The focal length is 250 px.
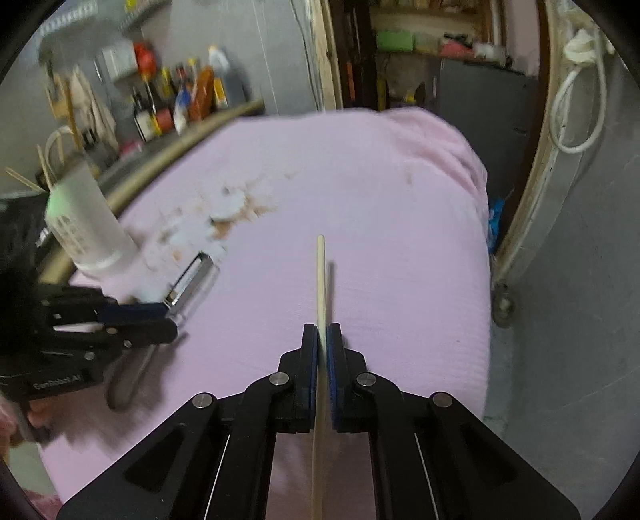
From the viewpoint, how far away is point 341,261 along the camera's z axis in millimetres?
176

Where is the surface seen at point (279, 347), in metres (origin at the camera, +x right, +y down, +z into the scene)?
(-0.023, 0.048, 0.140)

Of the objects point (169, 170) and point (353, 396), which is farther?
point (169, 170)

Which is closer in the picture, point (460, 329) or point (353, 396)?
point (353, 396)

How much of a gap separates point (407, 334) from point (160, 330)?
0.524 ft

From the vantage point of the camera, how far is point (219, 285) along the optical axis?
0.182m

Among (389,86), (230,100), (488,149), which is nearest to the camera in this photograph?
(230,100)

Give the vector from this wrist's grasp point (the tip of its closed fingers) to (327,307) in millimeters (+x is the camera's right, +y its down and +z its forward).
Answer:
(5, -11, 23)

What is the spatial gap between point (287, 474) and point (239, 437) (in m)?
0.071

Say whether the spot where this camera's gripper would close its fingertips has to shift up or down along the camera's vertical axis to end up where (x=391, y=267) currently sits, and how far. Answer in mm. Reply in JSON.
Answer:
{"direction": "up", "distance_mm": 36}

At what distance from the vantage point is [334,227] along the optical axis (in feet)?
0.656

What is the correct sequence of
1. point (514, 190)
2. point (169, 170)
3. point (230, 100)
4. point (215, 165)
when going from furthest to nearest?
point (514, 190) > point (230, 100) > point (169, 170) > point (215, 165)

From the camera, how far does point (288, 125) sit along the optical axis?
0.382 meters

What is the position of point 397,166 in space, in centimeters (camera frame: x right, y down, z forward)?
(8.7, -11.0, 24.3)

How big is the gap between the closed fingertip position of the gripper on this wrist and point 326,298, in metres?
0.033

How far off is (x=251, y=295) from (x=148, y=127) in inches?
36.66

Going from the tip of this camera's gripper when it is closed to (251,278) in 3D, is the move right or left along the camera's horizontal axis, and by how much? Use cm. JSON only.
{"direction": "left", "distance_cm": 5.1}

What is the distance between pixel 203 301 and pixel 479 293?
200 millimetres

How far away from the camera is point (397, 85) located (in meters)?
1.441

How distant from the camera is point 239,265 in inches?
7.59

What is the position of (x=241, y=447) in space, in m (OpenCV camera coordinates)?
(-0.020, 0.047, 0.049)

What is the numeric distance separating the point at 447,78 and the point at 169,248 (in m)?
1.069

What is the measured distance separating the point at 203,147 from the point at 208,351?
0.424m

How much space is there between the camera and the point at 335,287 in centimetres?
16.2

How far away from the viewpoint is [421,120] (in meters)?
0.286

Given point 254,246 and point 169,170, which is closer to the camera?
point 254,246

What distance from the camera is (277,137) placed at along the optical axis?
35.3cm
